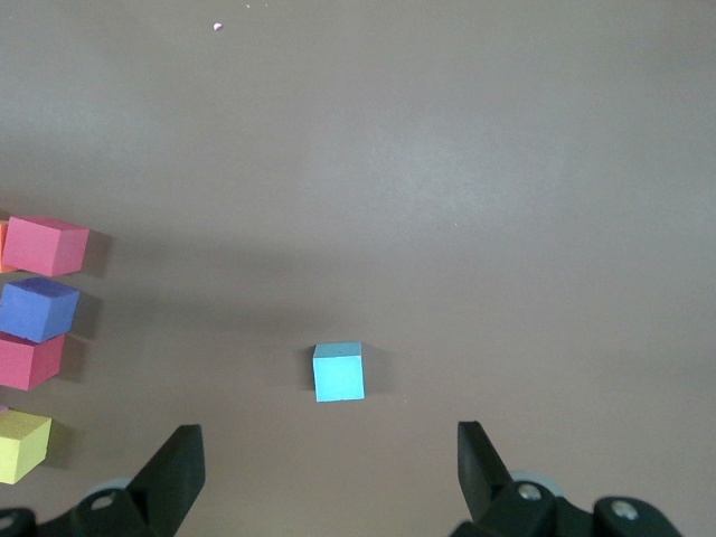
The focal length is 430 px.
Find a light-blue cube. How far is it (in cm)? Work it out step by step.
Pixel: (337, 360)
Opposite edges: (336, 342), (340, 399)
Size in the image = √((340 - 336)² + (399 - 342)²) = 57 px
True size ≈ 7.5 cm
Distance from the camera = focal length × true size / size in the image = 430 × 7.5 / 57 = 56.6 cm
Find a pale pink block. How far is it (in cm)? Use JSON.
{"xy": [43, 245], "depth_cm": 51.2}
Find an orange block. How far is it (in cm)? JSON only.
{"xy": [3, 223], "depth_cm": 51.2}
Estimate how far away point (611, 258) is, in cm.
58.8
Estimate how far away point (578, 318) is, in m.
0.600
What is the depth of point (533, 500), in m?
0.100
